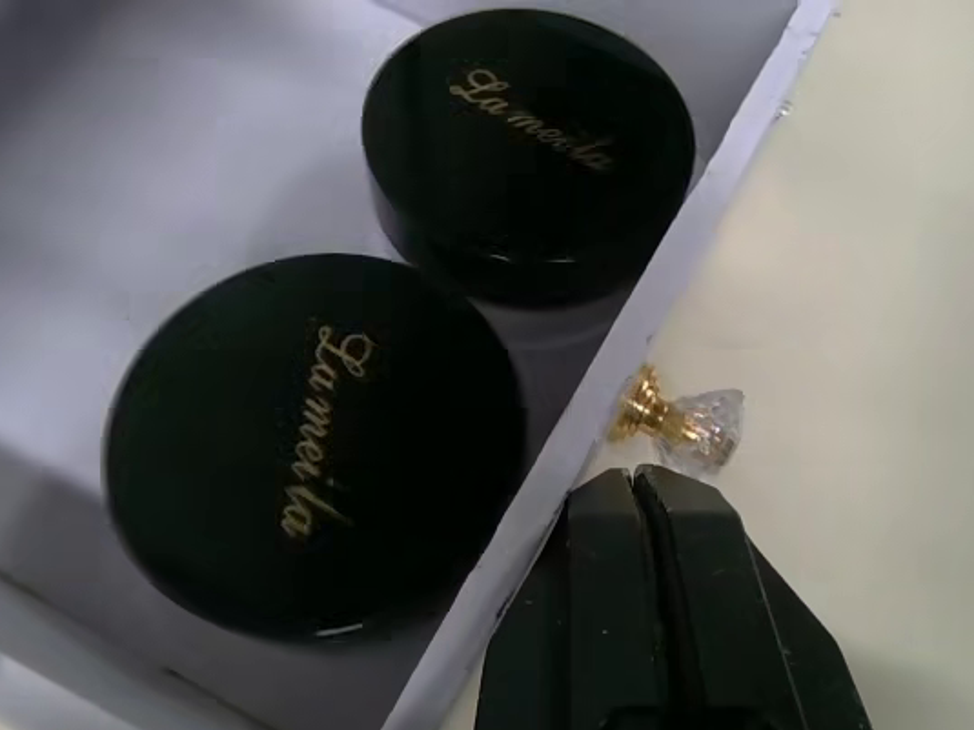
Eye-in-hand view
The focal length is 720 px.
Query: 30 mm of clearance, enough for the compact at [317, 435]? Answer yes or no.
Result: no
